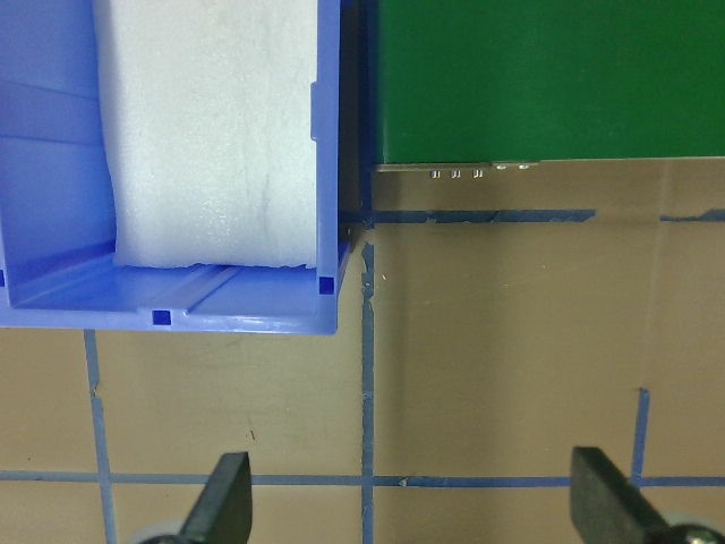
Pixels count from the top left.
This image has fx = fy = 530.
[INFO] the point at x=312, y=370 distance from lens (millimetres): 455
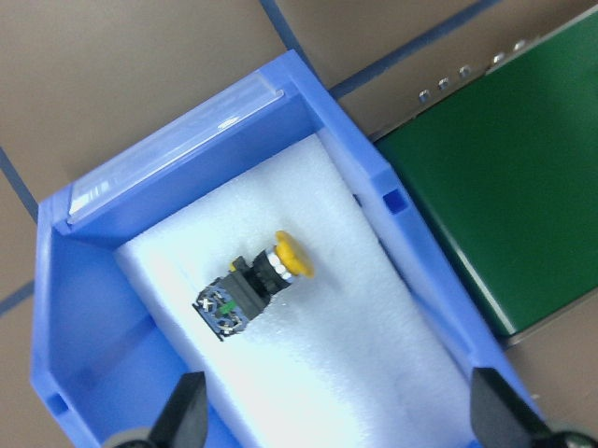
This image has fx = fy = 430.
[INFO] the point at x=243, y=153 distance from lens (millimetres): 285
